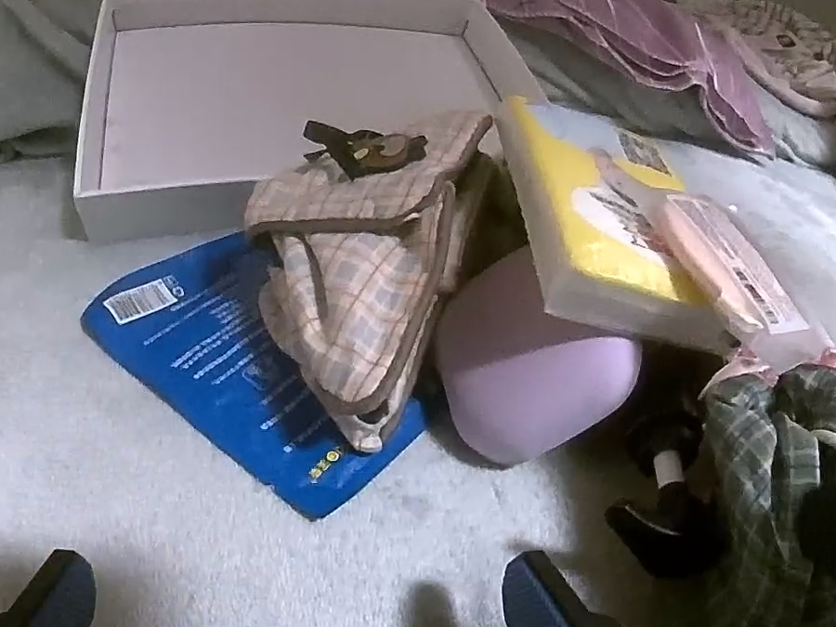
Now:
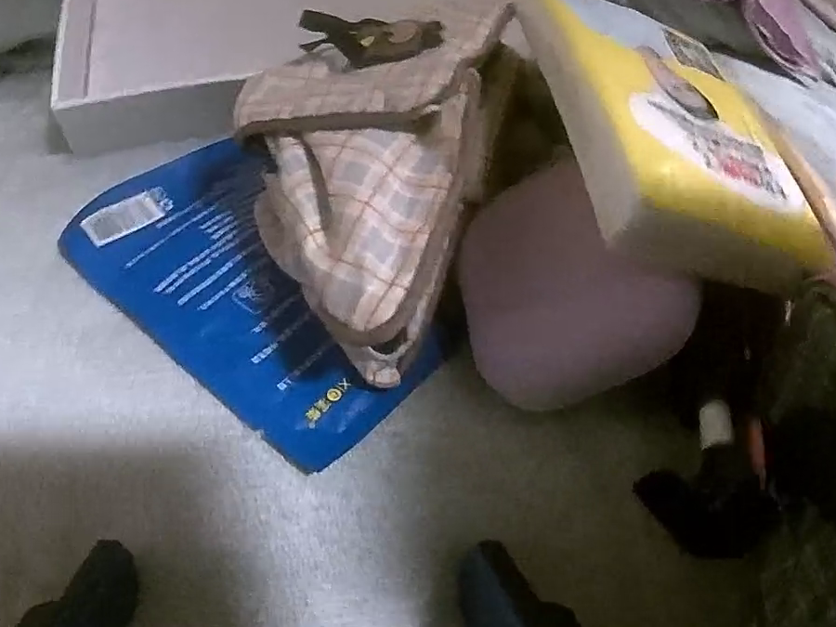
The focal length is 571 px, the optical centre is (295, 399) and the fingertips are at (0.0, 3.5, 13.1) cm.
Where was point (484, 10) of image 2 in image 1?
[462, 125]
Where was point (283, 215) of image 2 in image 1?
[285, 305]
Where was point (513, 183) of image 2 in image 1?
[480, 272]
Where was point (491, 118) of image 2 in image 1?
[465, 220]
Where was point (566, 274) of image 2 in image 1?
[528, 350]
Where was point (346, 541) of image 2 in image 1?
[345, 573]
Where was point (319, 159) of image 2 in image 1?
[317, 257]
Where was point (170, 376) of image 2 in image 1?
[190, 439]
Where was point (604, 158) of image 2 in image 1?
[555, 254]
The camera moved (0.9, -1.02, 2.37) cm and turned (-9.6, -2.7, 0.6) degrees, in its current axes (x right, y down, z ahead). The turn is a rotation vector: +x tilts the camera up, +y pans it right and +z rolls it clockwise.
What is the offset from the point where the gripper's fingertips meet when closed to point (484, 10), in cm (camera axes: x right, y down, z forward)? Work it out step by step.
Match in image 1: (462, 125)
Lens distortion: too large to triangulate
Depth ≈ 13.5 cm
Right of the camera ≈ 5.7 cm
Down from the camera ≈ -11.7 cm
From the fingertips = (right, down, depth) - fingertips = (5.7, -11.7, 13.5) - (0.0, 3.5, 13.1) = (5.7, -15.2, 0.4) cm
Between the fingers? no
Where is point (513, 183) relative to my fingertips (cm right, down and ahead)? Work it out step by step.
Match in image 1: (480, 272)
Lens distortion: too large to triangulate
Depth ≈ 14.7 cm
Right of the camera ≈ 6.3 cm
Down from the camera ≈ -6.2 cm
From the fingertips = (right, down, depth) - fingertips = (6.3, -6.2, 14.7) - (0.0, 3.5, 13.1) = (6.3, -9.7, 1.6) cm
Between the fingers? no
